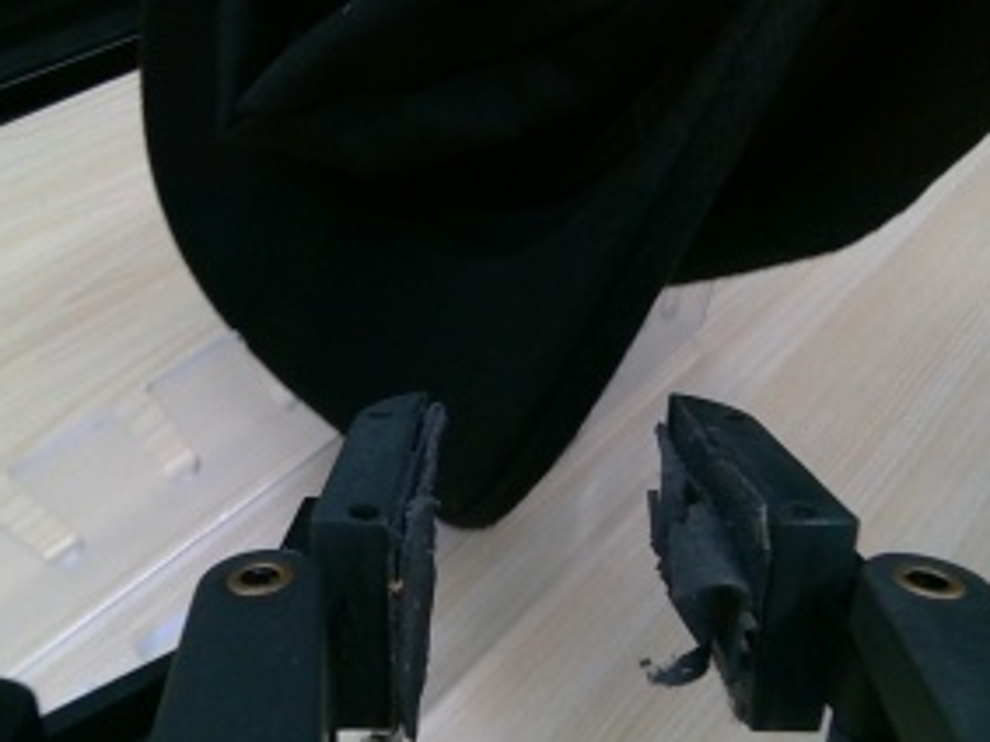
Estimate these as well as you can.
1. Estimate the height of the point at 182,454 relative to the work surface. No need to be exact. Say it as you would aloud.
forty millimetres
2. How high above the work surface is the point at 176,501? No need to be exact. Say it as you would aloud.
twenty-four millimetres
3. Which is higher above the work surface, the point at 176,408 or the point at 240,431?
the point at 176,408
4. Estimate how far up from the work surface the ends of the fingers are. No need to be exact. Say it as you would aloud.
one hundred twenty-three millimetres
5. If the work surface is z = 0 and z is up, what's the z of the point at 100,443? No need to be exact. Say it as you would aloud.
sixty millimetres
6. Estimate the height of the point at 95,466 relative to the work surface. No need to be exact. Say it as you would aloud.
fifty-four millimetres
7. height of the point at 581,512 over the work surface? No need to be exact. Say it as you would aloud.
zero millimetres
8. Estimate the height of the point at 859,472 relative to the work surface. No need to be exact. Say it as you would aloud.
zero millimetres
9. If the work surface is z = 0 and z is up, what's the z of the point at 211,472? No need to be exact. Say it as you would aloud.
twenty-six millimetres
